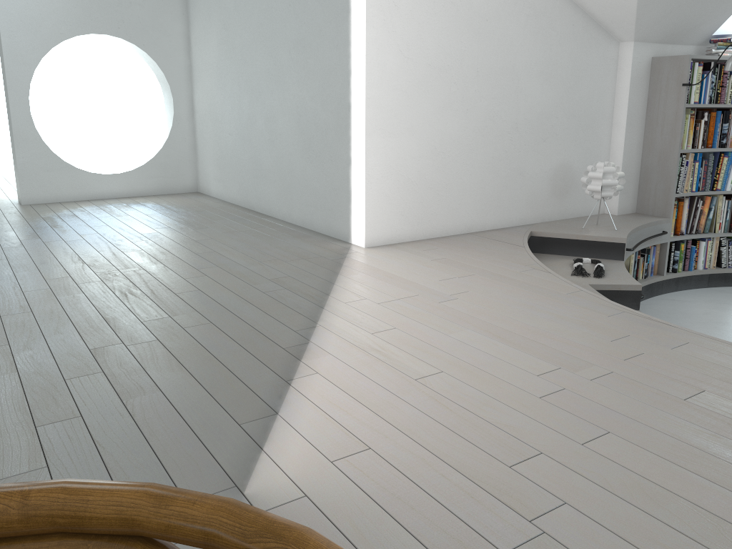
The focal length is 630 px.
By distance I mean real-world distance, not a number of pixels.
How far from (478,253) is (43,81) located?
26.6 ft

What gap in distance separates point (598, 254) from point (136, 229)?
11.7ft

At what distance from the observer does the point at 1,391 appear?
217 centimetres

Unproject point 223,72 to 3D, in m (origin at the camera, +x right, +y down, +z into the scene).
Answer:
(-1.36, -1.74, 6.03)

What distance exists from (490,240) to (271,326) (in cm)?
226

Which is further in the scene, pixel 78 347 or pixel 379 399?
pixel 78 347

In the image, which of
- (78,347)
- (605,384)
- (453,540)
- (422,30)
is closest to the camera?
(453,540)

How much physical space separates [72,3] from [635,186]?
5519 millimetres

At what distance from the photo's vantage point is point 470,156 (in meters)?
4.71

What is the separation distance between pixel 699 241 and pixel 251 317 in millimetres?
4612

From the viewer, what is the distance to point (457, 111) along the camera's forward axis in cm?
456

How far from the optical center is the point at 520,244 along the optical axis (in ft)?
14.6

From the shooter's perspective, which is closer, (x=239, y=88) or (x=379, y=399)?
(x=379, y=399)

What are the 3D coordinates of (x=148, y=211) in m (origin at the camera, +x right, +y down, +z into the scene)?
(-1.99, -0.40, 5.78)

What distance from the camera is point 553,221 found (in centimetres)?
536

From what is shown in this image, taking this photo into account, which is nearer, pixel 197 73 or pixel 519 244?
pixel 519 244

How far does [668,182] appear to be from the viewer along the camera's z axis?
5.49m

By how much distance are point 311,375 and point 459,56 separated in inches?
117

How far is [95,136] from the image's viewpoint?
10.0 meters

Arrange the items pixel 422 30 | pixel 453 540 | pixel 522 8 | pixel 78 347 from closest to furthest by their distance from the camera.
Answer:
pixel 453 540, pixel 78 347, pixel 422 30, pixel 522 8

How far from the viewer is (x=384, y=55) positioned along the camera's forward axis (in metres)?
4.13

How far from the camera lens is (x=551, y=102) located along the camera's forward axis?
16.7 ft

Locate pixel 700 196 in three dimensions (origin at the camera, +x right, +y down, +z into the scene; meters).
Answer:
(3.05, -0.54, 5.79)
